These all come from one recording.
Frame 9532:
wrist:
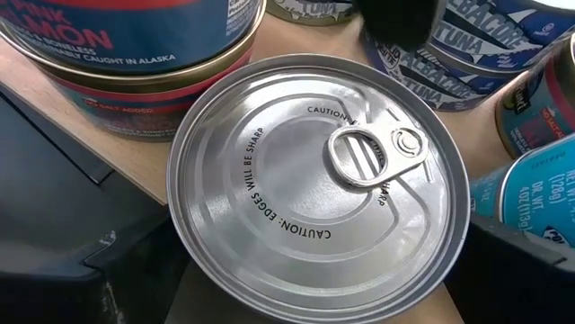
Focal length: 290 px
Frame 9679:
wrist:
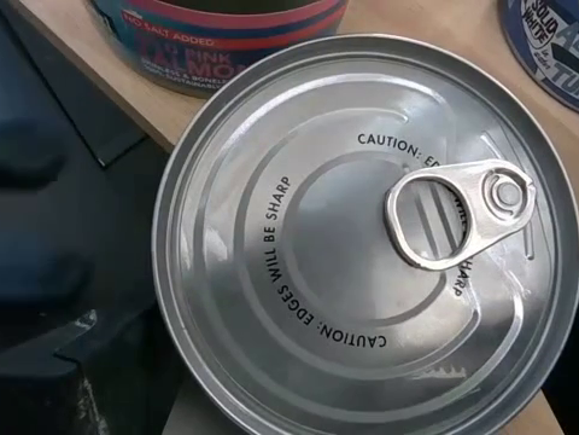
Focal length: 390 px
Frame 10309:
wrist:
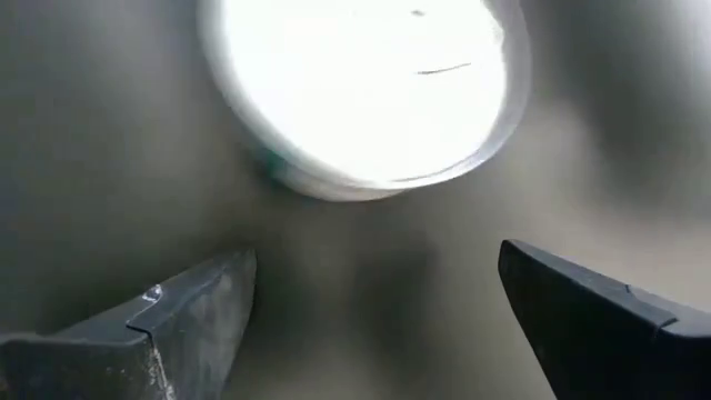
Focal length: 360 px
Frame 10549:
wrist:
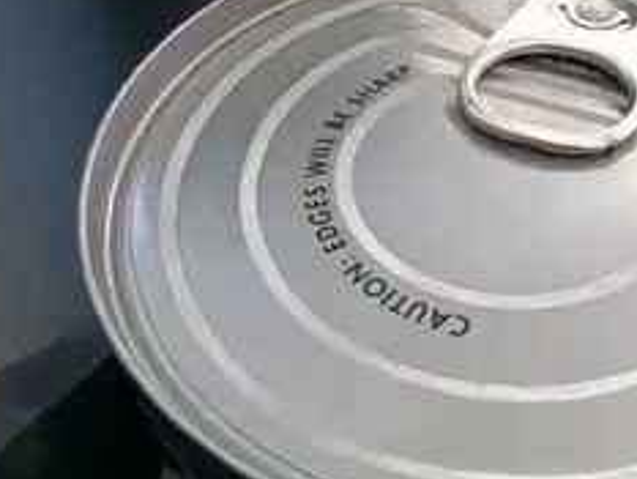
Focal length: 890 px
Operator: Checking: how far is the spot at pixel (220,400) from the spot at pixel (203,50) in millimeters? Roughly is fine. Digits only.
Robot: 48
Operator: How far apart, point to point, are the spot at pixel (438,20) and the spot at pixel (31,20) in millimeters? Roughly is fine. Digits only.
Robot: 237
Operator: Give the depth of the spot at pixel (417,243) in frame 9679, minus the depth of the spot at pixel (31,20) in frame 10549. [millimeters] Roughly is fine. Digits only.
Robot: -233
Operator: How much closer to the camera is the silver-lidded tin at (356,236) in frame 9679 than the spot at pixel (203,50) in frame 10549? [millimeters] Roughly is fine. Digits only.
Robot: 28
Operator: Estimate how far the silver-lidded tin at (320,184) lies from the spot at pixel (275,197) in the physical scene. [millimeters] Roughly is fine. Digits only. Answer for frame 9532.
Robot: 13
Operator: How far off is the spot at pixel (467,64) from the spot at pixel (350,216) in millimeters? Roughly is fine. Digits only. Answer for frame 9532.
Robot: 94
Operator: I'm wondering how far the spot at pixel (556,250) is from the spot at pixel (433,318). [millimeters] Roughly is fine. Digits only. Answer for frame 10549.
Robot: 14
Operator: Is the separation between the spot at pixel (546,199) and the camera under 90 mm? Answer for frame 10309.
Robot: No
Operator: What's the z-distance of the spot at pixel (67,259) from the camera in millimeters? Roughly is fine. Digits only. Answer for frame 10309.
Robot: 100
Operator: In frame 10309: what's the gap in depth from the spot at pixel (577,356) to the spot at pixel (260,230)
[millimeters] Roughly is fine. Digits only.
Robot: 39
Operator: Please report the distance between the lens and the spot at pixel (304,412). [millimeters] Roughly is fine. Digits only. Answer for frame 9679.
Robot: 78
